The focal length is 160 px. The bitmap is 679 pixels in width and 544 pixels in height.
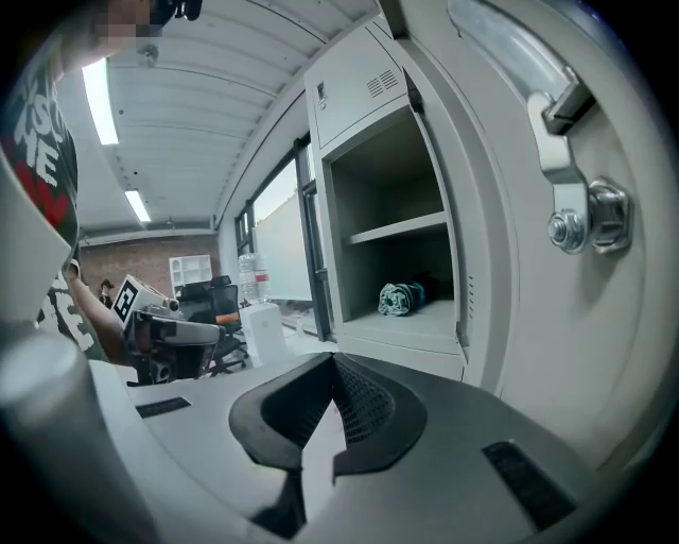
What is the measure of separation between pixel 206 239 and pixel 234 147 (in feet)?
8.788

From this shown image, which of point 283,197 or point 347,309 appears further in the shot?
point 283,197

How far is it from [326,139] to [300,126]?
1.603m

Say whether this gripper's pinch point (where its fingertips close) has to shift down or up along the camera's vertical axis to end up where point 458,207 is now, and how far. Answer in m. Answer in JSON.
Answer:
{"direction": "up", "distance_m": 0.143}

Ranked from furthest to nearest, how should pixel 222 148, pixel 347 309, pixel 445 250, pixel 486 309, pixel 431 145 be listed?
pixel 222 148, pixel 445 250, pixel 347 309, pixel 431 145, pixel 486 309

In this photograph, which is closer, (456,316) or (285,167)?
(456,316)

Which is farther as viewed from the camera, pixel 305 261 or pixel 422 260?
pixel 305 261

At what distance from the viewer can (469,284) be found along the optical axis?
0.186 metres

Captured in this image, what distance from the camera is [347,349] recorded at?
37.6 cm

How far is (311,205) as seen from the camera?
1.486m

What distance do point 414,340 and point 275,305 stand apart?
130.4 centimetres

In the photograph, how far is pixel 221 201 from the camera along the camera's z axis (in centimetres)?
273.1

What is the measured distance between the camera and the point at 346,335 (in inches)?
14.80

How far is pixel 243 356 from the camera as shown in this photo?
1.909 m

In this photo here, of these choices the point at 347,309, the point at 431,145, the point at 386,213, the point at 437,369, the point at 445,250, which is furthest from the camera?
the point at 386,213

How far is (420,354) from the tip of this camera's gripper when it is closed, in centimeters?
23.5

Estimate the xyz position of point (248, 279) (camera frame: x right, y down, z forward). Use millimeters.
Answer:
(-752, 63, 1250)

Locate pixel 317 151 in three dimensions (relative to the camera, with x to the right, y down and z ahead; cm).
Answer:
(-5.4, -32.4, 36.9)

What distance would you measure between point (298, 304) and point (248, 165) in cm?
201.8

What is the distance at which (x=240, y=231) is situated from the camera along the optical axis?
3233mm

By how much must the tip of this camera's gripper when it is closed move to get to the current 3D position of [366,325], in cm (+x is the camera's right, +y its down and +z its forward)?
(7.1, 6.6, 24.0)

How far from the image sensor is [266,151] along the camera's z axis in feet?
5.292

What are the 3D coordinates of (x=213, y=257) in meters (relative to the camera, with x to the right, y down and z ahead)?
(-3.108, -0.370, 3.422)

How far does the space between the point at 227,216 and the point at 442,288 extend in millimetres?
4058

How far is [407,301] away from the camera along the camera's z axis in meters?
0.374

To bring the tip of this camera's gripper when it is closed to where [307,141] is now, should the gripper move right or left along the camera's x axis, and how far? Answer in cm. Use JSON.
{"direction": "left", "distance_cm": 33.7}

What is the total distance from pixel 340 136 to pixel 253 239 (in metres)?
2.824
